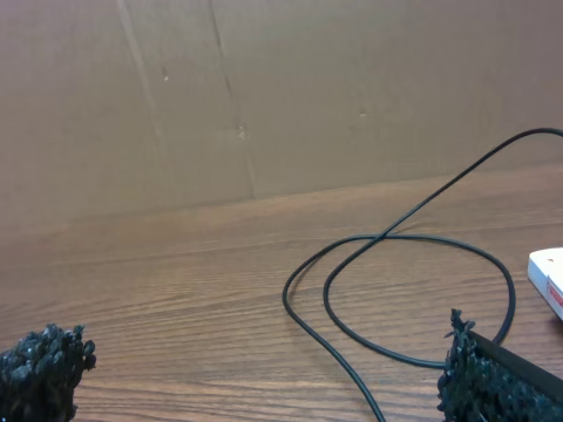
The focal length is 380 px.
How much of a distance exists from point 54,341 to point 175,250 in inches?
18.69

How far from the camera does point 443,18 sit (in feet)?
1.667

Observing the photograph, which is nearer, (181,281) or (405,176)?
(181,281)

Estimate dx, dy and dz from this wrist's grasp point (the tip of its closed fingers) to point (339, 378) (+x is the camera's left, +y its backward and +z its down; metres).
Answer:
(-0.050, -0.209, 0.098)

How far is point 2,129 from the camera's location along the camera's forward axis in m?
0.672

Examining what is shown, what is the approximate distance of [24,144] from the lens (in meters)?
0.681

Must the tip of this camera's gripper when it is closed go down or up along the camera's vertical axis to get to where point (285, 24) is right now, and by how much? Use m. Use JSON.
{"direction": "up", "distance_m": 0.299}

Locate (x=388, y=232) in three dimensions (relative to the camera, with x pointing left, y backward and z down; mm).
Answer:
(-133, -478, 27)

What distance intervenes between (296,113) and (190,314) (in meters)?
0.342

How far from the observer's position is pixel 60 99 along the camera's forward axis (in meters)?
0.632

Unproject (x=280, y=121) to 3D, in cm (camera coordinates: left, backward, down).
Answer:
(0.1, -59.9, -14.1)

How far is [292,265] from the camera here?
455 mm

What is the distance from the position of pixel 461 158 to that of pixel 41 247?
0.712 m

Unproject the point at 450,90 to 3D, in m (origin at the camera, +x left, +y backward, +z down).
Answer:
(-0.240, -0.546, -0.171)

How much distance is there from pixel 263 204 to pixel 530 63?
0.425 m

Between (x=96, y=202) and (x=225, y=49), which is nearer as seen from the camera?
(x=225, y=49)

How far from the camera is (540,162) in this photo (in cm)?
57.0

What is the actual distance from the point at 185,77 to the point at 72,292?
355 mm

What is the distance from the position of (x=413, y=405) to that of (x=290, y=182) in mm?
421

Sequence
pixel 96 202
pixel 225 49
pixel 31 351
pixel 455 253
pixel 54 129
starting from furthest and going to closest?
pixel 96 202 > pixel 54 129 > pixel 225 49 > pixel 455 253 > pixel 31 351

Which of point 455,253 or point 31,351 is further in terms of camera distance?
point 455,253

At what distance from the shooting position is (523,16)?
1.630 feet

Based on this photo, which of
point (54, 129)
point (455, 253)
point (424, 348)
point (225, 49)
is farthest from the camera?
point (54, 129)

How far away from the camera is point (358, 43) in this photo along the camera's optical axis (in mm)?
536

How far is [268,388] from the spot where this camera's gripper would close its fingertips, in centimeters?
23.8

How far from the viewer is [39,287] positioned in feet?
1.712

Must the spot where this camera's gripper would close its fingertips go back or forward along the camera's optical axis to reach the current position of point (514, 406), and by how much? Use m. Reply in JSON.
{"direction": "back", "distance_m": 0.022}
